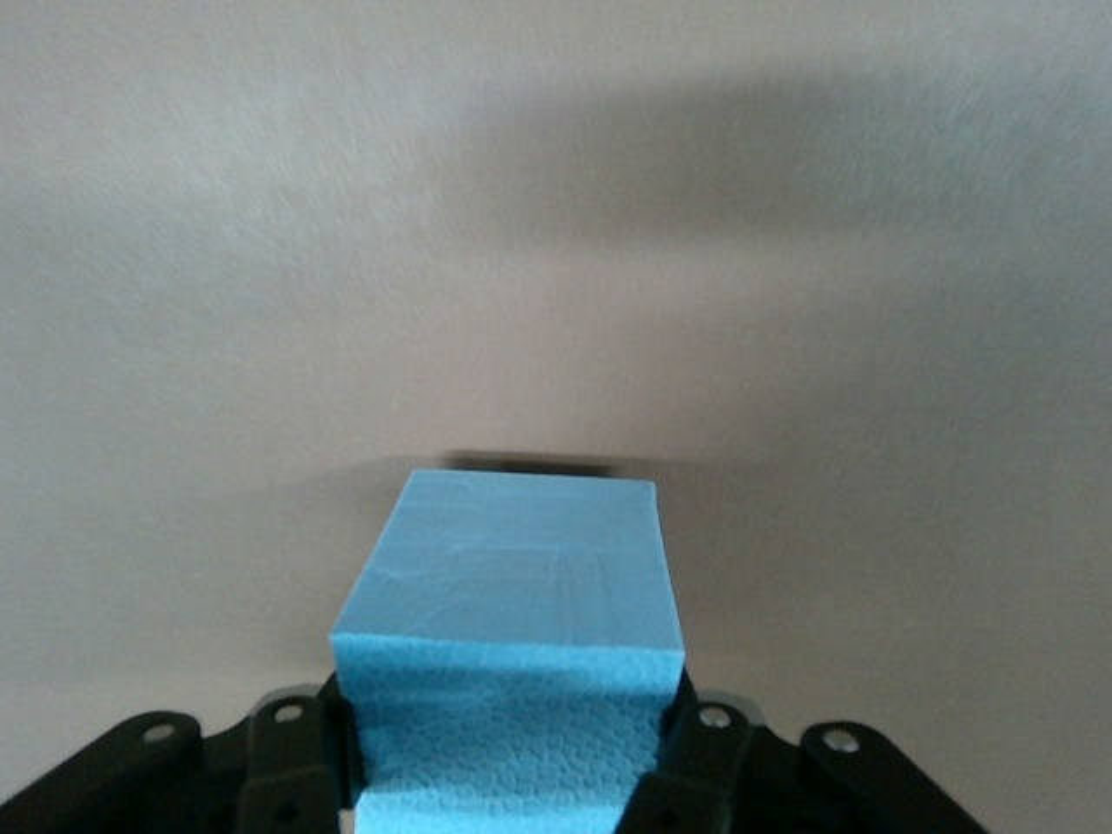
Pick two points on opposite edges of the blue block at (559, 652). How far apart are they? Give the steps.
Physical size ≈ 5.8 cm
Endpoints: (334, 652), (683, 652)
Size in the image = 683 − 334 = 349 px
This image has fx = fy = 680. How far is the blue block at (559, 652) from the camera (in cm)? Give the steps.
Distance = focal length × physical size / size in the image = 680 × 5.8 / 349 = 11.3 cm
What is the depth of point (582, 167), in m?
0.152
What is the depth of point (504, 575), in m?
0.126
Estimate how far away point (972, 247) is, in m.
0.155
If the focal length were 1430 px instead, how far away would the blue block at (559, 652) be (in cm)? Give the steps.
Distance = focal length × physical size / size in the image = 1430 × 5.8 / 349 = 23.8 cm
